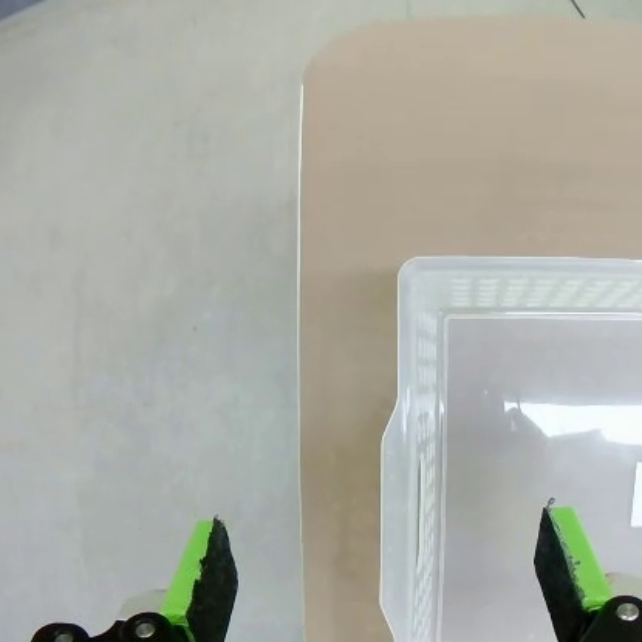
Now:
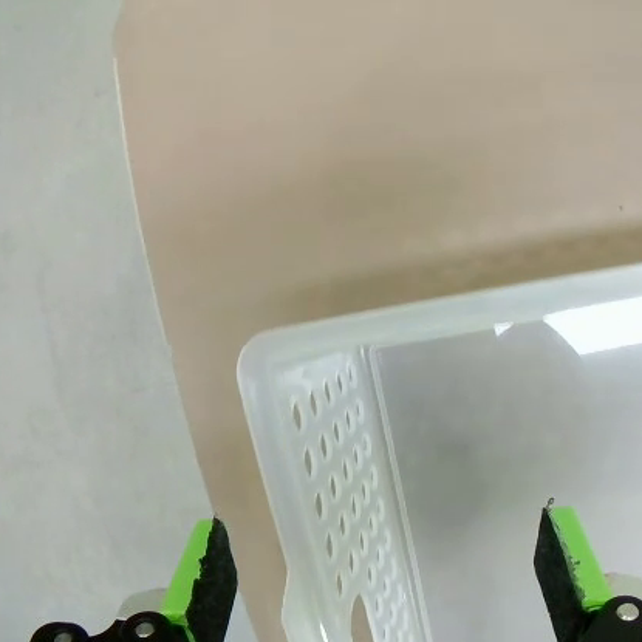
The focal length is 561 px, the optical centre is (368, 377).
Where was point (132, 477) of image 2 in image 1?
[120, 485]
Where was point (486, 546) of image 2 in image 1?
[497, 480]
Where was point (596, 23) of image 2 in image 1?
[623, 147]
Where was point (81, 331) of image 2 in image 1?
[107, 337]
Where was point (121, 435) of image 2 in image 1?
[120, 443]
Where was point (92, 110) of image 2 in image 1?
[168, 138]
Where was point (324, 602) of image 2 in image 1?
[406, 448]
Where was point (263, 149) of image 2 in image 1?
[400, 181]
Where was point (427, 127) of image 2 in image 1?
[508, 192]
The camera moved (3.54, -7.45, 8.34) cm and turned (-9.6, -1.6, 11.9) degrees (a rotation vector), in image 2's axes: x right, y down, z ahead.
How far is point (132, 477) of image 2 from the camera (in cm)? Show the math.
Same point in image 1: (120, 485)
Lens distortion: too large to triangulate
Depth ≈ 125.8 cm
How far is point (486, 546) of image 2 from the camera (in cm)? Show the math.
Same point in image 1: (497, 480)
Lens distortion: too large to triangulate
Depth ≈ 20.4 cm
